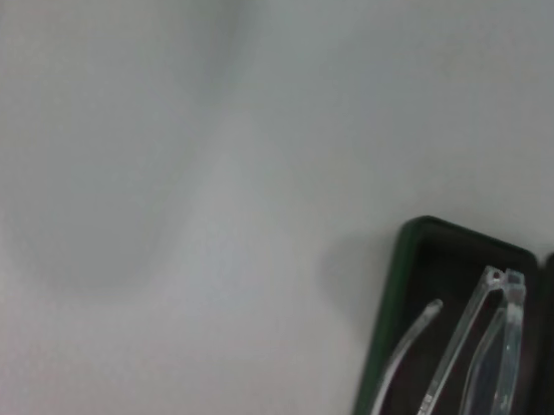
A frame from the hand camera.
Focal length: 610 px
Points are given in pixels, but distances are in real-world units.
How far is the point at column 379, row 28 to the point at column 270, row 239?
The distance is about 11.4cm.

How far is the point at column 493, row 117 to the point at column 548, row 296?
The distance is about 8.8cm.

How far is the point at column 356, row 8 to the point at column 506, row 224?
The distance is about 12.4cm.

